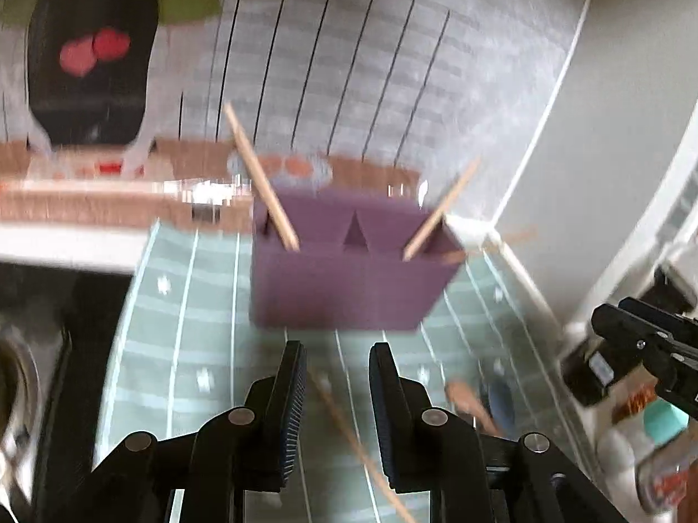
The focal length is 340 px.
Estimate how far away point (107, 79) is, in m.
0.25
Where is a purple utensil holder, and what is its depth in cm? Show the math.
Location: (347, 278)
Edges: (252, 257), (443, 261)
Apparent span = sqrt((443 - 252)^2 + (261 - 257)^2) = 191 px
Actual span: about 15.7 cm
Distance = focal length * actual span / apparent span = 340 * 15.7 / 191 = 27.9 cm
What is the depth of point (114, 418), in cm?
19.7
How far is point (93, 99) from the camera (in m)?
0.26
